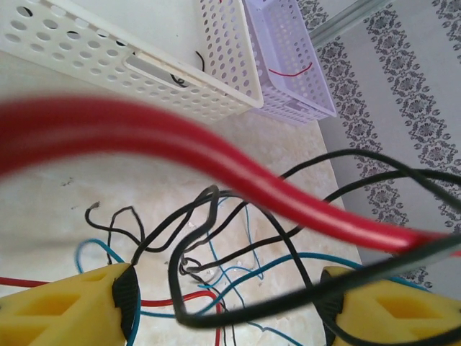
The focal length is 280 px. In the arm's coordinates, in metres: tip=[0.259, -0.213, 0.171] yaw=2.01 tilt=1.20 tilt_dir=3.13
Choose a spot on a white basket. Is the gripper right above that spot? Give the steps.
White basket: pixel (124, 46)
Spot straight below the gripper: (47, 308)
Offset right in the picture ≈ -0.027 m (measured in the arm's xy plane; from this camera angle, the point appears right of the landing spot)
Offset up in the picture ≈ 0.174 m
Picture right, in the arm's axes = (cos(yaw), sin(yaw)) = (cos(2.01), sin(2.01)) = (-0.425, 0.905)
Picture up, in the arm's axes = (-sin(yaw), cos(yaw)) = (-0.905, -0.425)
Move = offset right · picture right + offset up · picture up = -0.027 · (-0.425, 0.905) + 0.174 · (-0.905, -0.425) = (-0.146, -0.098) m
Target = tip + move = (0.259, -0.213) + (-0.146, -0.098) = (0.113, -0.311) m
Distance to move = √((-0.146)² + (-0.098)²) = 0.176 m
Lined up (within 0.02 m)? 0.176 ≥ 0.02, so no
